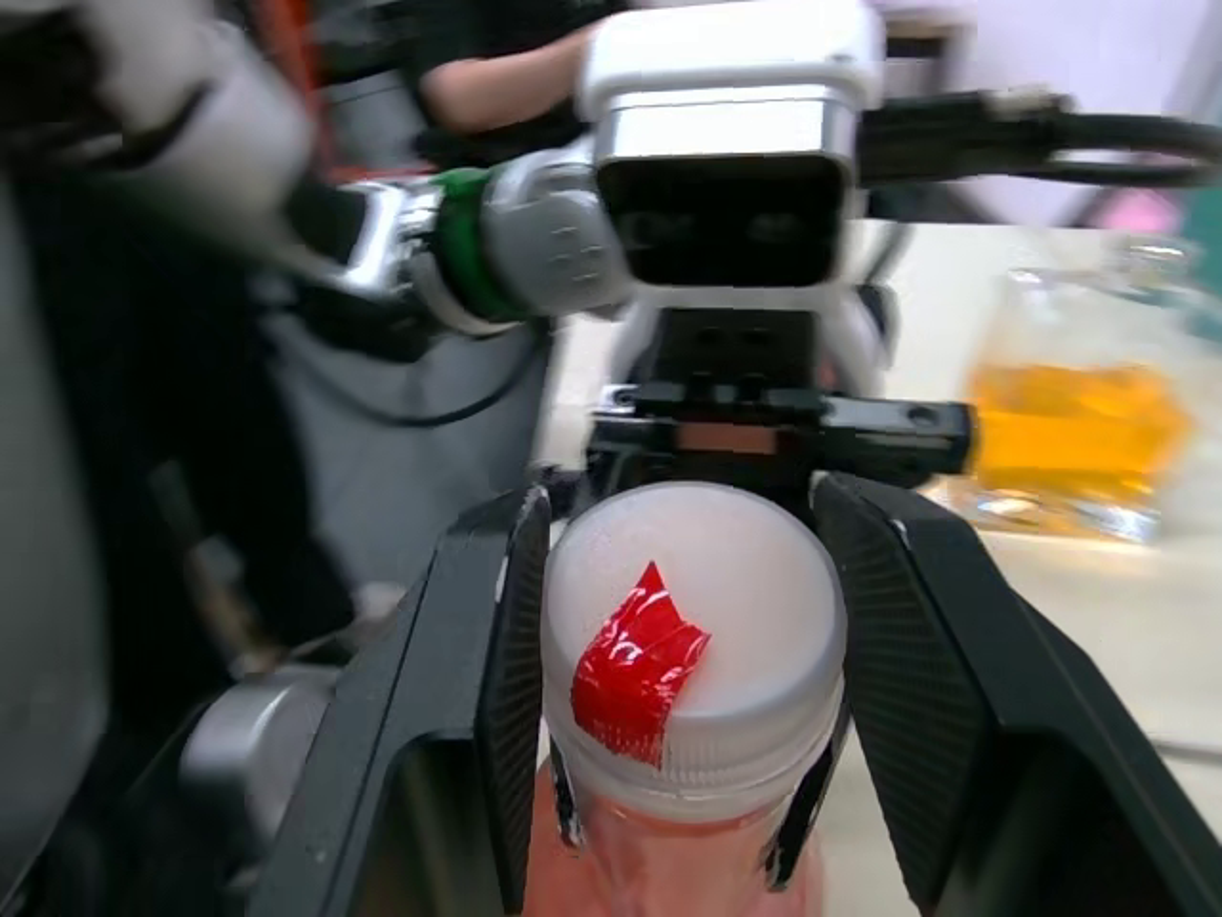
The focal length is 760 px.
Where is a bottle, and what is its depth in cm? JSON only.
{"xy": [690, 721], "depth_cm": 7.5}
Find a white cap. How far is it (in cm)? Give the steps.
Position in the image: (749, 574)
Endpoints: (693, 484), (693, 820)
Size in pixels = 820 - 484 = 336 px
Actual size ≈ 4.0 cm
Depth = focal length × actual size / size in pixels = 760 × 4.0 / 336 = 9.0 cm
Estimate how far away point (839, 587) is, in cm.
8.6
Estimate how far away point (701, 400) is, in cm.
14.3
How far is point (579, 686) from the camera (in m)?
0.079
